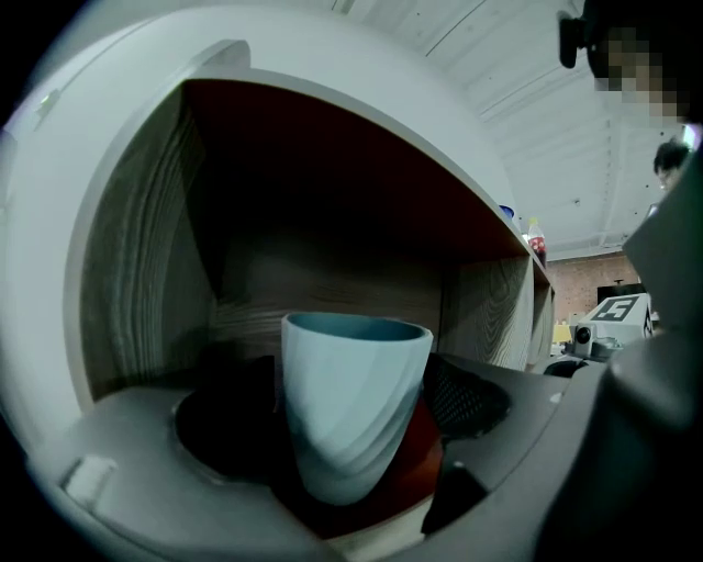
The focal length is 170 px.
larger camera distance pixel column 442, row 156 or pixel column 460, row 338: Pixel column 460, row 338
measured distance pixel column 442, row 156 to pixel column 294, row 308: 16.5 cm
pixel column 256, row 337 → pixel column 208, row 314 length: 5.0 cm
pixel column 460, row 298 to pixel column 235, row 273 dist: 28.6 cm
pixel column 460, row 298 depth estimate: 22.1 cm
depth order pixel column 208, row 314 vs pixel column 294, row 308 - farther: Pixel column 294, row 308
